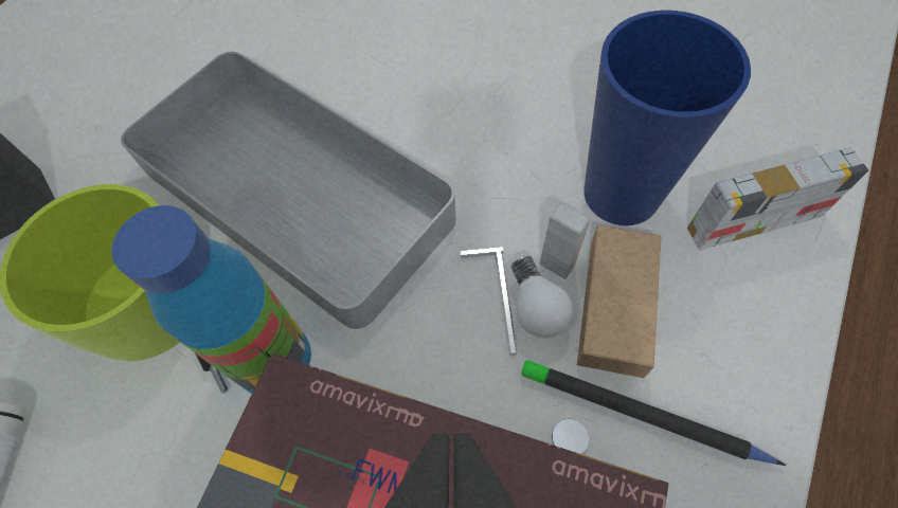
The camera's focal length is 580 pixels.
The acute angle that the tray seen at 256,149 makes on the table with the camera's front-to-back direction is 48 deg.
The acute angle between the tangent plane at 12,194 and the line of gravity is 0 deg.
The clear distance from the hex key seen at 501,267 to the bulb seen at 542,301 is 0.5 cm.
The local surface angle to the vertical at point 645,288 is 90 deg.
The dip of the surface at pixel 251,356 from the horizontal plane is 90 deg.
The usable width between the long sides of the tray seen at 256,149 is 9.7 cm.
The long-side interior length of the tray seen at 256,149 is 20.0 cm.
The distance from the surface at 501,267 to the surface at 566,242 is 4.9 cm.
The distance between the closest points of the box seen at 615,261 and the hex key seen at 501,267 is 3.3 cm.
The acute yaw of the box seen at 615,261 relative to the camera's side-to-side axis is 78 deg.
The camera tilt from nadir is 28 deg.
